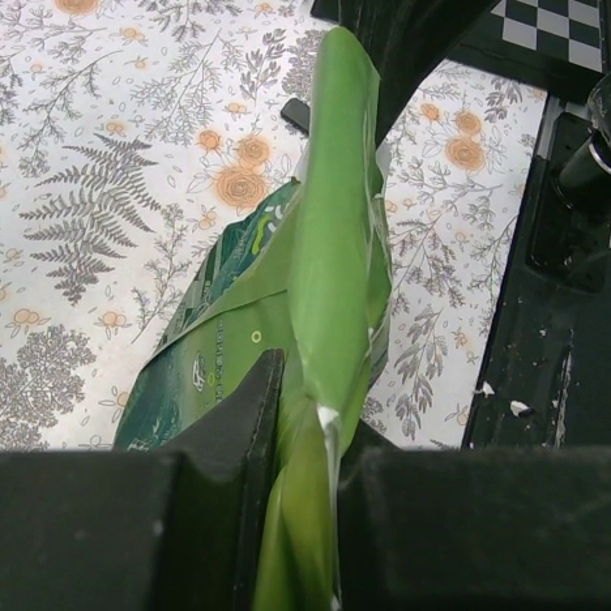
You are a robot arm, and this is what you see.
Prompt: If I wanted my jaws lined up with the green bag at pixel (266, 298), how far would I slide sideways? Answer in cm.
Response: Left: 0.7 cm.

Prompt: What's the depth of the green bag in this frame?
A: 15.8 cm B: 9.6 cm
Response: A

